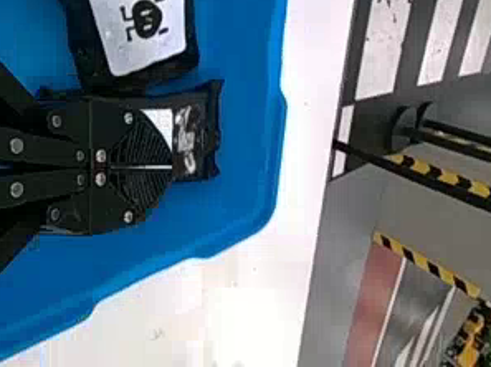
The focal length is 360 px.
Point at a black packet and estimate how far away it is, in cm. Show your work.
Location: (129, 33)
Edges: (69, 33), (194, 19)
Span in the image = sqrt((194 - 69)^2 + (33 - 19)^2) = 126 px
Actual span: about 7.6 cm
Distance = focal length * actual span / span in the image = 360 * 7.6 / 126 = 21.7 cm
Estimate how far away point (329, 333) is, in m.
2.880
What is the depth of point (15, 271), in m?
0.221
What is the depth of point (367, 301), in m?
3.281
